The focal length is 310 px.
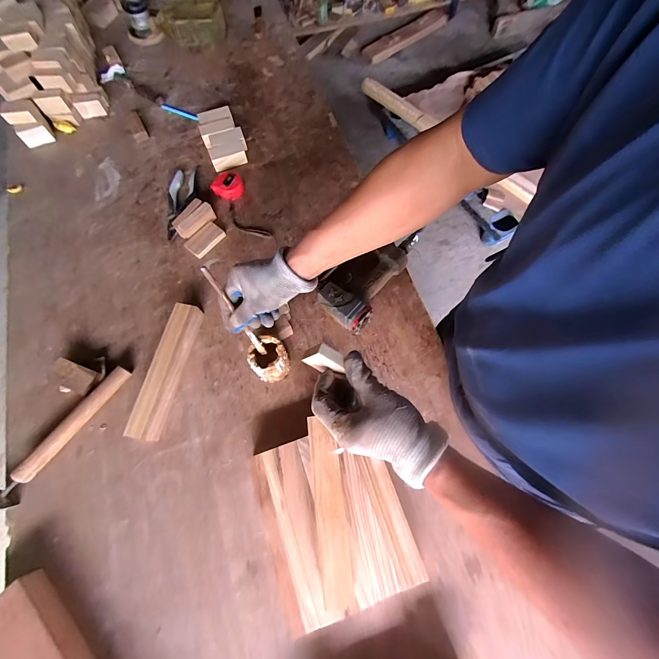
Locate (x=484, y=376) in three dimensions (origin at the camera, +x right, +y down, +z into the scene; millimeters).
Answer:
(160, 48, 324)

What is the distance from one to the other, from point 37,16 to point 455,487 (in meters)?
1.36

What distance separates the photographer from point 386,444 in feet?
1.11

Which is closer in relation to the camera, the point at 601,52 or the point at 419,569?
the point at 601,52

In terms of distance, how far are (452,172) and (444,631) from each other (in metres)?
0.65

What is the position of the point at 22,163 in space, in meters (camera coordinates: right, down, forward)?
(-0.743, -0.402, 0.758)

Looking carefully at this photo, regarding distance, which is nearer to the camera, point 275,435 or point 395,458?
point 395,458

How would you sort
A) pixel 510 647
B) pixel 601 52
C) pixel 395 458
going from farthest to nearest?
pixel 510 647 → pixel 395 458 → pixel 601 52

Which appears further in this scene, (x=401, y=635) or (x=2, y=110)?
(x=2, y=110)

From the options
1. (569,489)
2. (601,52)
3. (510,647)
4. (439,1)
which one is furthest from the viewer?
(439,1)

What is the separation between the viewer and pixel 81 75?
79.0 cm

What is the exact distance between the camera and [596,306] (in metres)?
0.19

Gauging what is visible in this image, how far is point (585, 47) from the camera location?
203 millimetres

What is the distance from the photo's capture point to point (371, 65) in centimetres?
189.5

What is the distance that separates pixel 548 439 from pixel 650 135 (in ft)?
0.67

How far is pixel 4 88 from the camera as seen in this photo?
2.442ft

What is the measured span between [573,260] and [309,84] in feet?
3.12

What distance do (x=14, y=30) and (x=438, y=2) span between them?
2271 mm

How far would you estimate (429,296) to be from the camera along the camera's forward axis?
147.1 centimetres

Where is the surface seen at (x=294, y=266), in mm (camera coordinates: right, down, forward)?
(-47, -84, 416)

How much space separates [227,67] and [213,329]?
0.76 metres

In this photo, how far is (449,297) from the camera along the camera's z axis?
1446mm

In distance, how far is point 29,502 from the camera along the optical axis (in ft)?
1.68
